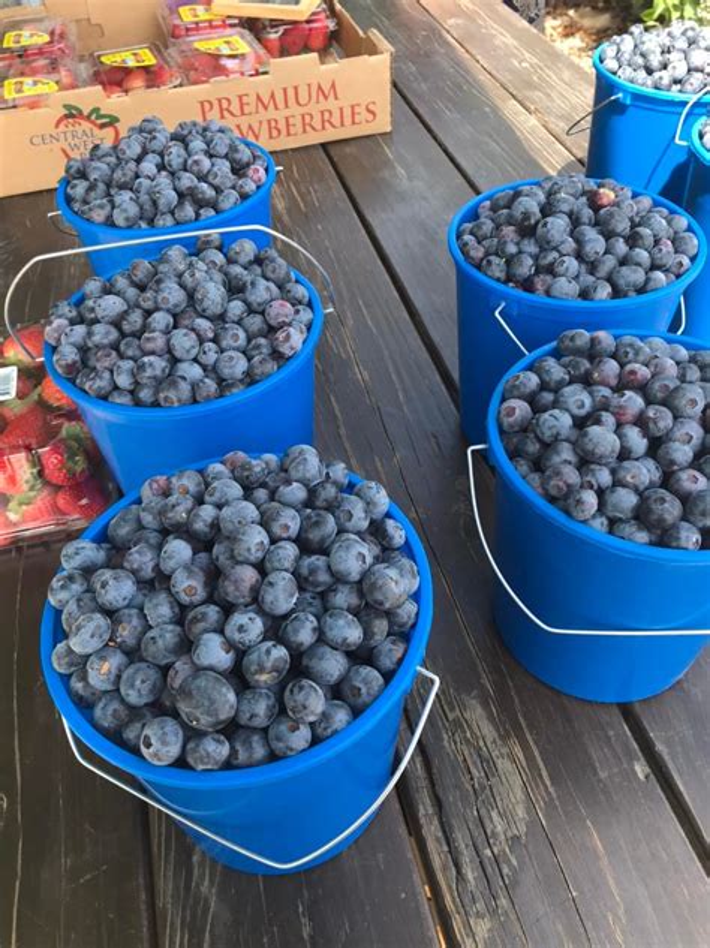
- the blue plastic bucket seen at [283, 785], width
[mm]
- 174 mm
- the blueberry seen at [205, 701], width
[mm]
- 22 mm
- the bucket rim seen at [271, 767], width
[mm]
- 146 mm
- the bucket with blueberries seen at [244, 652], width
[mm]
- 163 mm
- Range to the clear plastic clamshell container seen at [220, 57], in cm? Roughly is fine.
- 113 cm
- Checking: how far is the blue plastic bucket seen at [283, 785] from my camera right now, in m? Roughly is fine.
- 0.46 m
